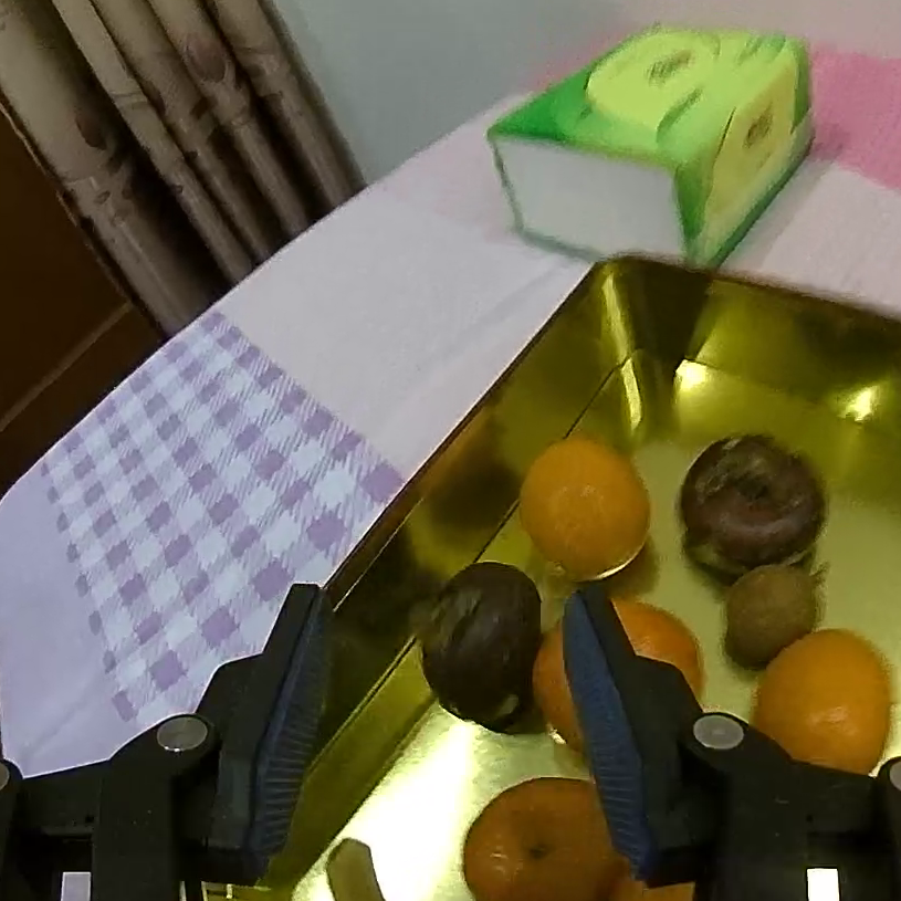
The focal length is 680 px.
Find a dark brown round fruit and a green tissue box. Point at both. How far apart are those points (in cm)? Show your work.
Dark brown round fruit: pixel (481, 628), depth ≈ 16.2 cm
Green tissue box: pixel (659, 149), depth ≈ 22.0 cm
Difference in the image plane ≈ 16.3 cm
Depth difference = 22.0 - 16.2 = 5.8 cm
Straight-line distance = √(difference in the image plane² + depth difference²) = √(16.3² + 5.8²) = 17.3 cm
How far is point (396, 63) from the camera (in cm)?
77.3
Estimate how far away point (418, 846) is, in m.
0.161
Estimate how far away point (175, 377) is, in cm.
34.7
